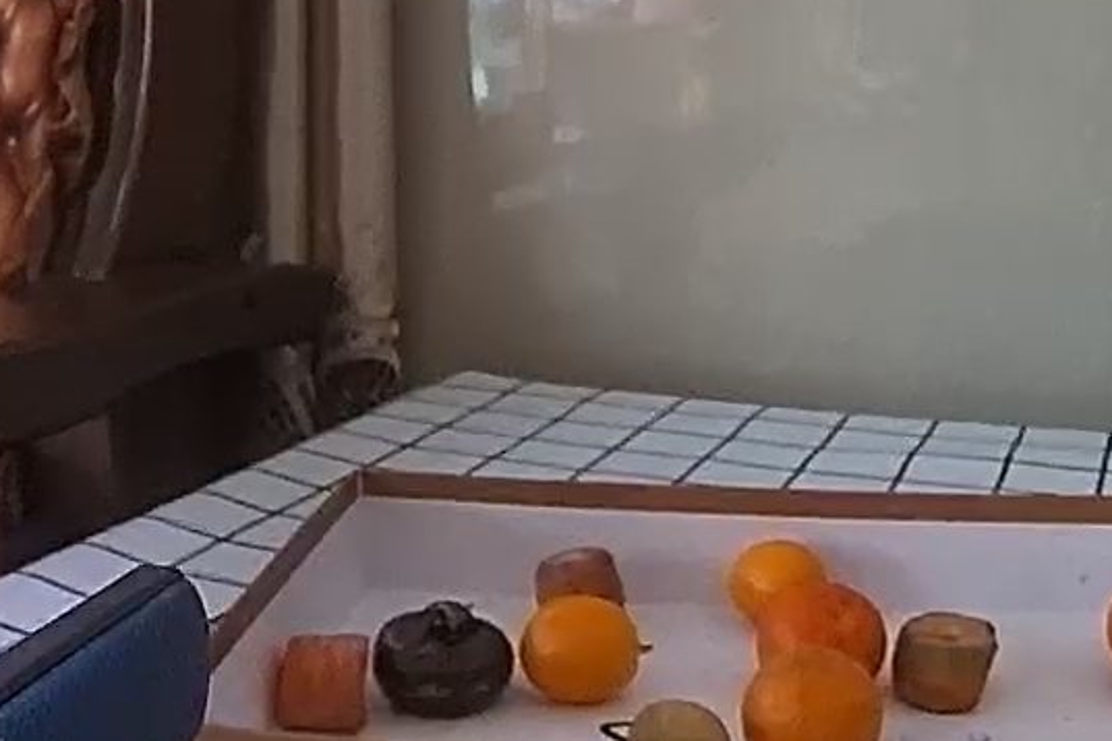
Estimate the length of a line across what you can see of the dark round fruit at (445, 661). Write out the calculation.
Physical size: about 4.2 cm
Edges: (377, 684), (509, 640)
Size in the image = sqrt((509 - 377)^2 + (684 - 640)^2) = 139 px
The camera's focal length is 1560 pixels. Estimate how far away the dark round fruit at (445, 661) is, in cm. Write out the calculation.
Distance from the camera = focal length * physical size / size in the image = 1560 * 4.2 / 139 = 47.1 cm
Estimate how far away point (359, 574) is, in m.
0.529
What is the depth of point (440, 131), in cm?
94.5
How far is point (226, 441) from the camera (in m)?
0.837
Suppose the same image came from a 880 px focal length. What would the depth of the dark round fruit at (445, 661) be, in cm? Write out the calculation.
Distance from the camera = focal length * physical size / size in the image = 880 * 4.2 / 139 = 26.6 cm
